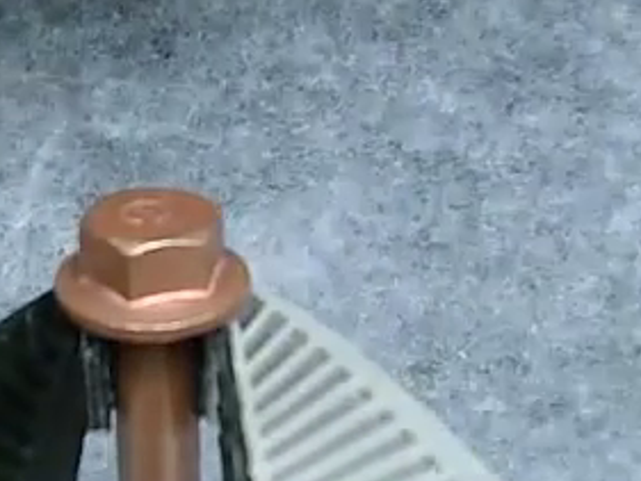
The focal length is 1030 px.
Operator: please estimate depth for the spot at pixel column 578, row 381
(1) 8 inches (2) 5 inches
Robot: (1) 8 inches
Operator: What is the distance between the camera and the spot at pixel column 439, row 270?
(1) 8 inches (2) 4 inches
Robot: (1) 8 inches
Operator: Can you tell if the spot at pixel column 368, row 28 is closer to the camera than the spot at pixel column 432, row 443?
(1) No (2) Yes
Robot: (1) No
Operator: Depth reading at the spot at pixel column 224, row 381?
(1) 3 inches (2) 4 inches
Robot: (2) 4 inches
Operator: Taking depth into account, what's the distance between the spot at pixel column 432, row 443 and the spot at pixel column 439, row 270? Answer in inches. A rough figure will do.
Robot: 4 inches
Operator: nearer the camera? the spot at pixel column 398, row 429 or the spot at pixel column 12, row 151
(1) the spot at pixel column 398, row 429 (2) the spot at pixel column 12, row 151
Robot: (1) the spot at pixel column 398, row 429
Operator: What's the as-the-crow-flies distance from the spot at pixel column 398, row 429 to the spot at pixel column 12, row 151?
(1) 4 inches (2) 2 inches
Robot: (1) 4 inches
